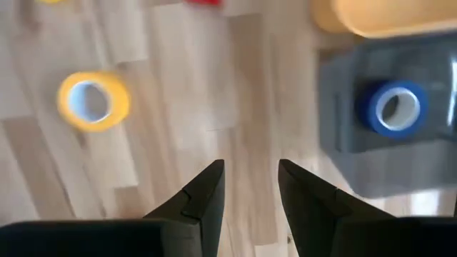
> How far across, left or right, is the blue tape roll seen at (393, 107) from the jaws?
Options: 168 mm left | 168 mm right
168 mm right
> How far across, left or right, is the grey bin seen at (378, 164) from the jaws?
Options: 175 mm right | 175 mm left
175 mm right
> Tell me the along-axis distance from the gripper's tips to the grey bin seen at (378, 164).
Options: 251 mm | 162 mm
162 mm
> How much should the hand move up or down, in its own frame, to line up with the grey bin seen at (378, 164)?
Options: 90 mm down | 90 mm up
90 mm down
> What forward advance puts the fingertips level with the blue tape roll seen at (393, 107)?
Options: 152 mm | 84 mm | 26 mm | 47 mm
152 mm
